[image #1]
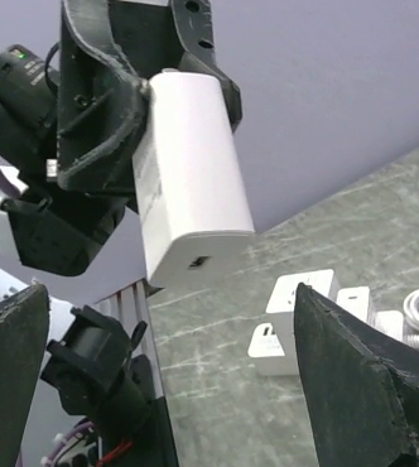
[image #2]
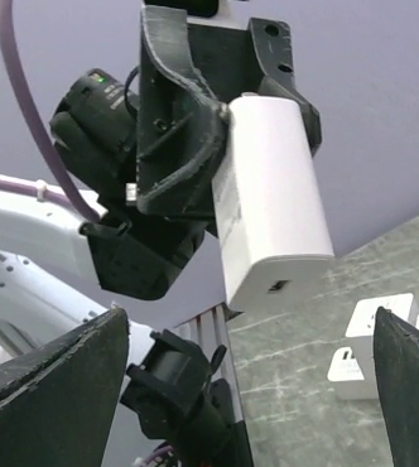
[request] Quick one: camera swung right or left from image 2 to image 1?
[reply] right
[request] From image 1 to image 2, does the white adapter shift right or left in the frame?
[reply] right
